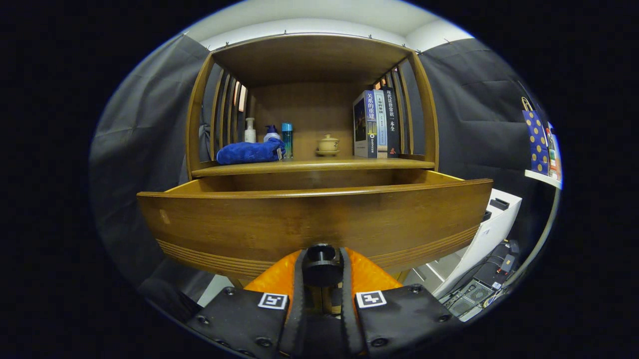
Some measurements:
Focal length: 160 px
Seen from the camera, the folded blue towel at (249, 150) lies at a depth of 15.6 in.
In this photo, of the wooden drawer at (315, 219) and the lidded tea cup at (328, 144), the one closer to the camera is the wooden drawer.
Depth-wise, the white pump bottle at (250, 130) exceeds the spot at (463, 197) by 16.2 in.
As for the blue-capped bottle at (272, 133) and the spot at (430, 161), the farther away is the blue-capped bottle at (272, 133).
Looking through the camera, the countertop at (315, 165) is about 12.1 in away.
